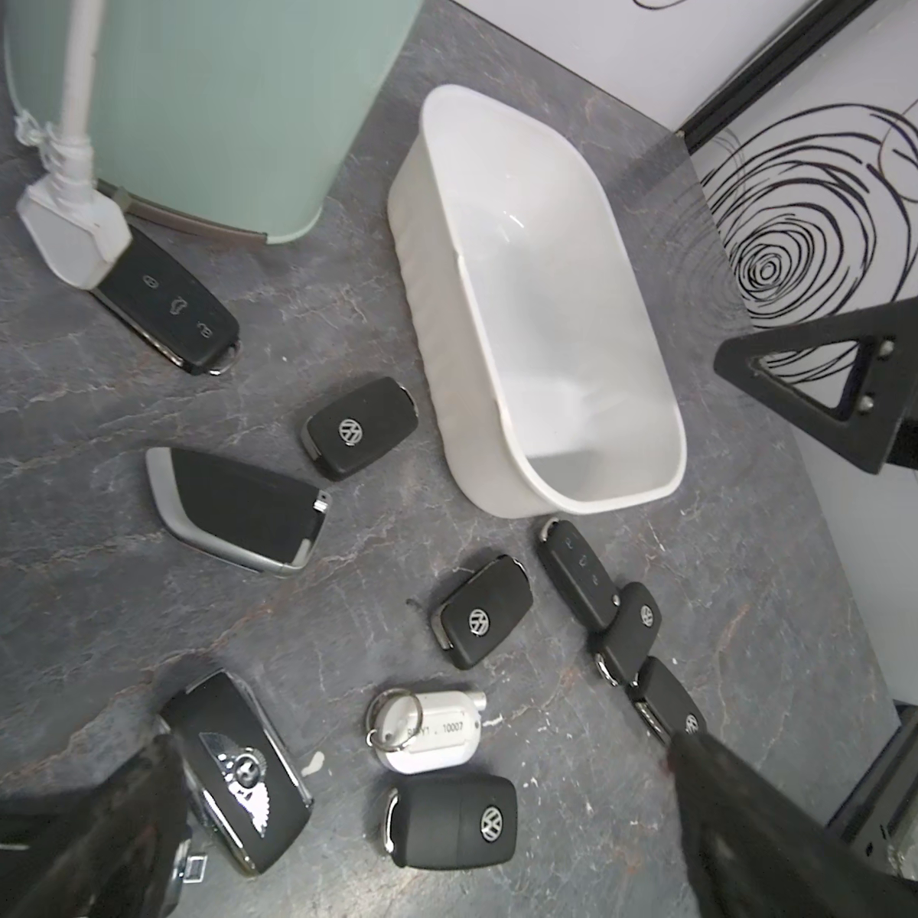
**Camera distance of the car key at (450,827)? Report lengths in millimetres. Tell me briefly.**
About 223 mm.

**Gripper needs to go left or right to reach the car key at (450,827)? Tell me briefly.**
I'd say right.

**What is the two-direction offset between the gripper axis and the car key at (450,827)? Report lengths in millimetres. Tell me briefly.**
Move the gripper 10 mm right and 145 mm down.

